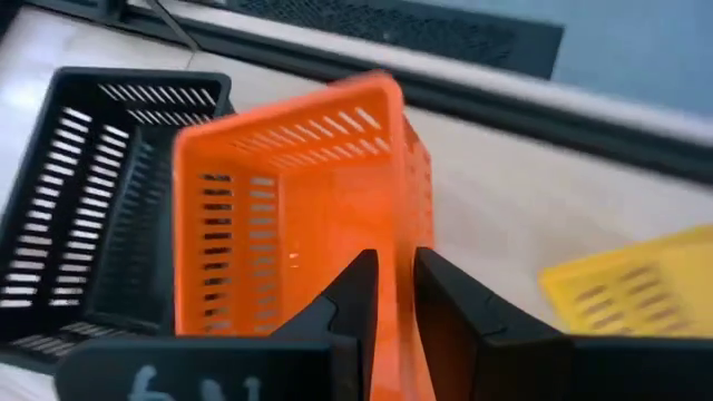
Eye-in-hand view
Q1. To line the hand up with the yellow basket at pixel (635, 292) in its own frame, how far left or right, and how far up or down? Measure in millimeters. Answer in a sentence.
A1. Aligning the claw with the yellow basket at pixel (635, 292) in gripper coordinates takes 129 millimeters to the right and 51 millimeters down.

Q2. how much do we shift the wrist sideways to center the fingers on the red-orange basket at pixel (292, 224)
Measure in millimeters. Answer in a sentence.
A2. Taken left-right from the claw, the red-orange basket at pixel (292, 224) is located 48 millimeters to the left.

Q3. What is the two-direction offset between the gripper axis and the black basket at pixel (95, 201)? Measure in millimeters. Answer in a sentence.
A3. Aligning the claw with the black basket at pixel (95, 201) in the gripper's own frame takes 184 millimeters to the left and 25 millimeters down.

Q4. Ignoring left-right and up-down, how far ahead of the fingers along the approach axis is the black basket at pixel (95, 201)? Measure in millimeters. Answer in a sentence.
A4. Along the gripper's pointing direction, the black basket at pixel (95, 201) lies ahead of the fingertips by 121 millimeters.

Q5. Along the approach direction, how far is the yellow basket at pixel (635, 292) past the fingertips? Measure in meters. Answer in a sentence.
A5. Measured along the approach axis, the fingertips are short of the yellow basket at pixel (635, 292) by 0.058 meters.

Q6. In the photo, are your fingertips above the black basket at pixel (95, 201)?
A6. No.

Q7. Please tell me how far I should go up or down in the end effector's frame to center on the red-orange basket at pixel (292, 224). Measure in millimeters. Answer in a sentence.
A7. The TCP, moving up or down in the gripper's frame to center on the red-orange basket at pixel (292, 224), needs to go 26 millimeters down.

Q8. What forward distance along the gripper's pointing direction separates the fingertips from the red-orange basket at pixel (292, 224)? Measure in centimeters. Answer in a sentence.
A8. In the gripper's forward direction, the gap from the tips to the red-orange basket at pixel (292, 224) measures 8.6 centimeters.

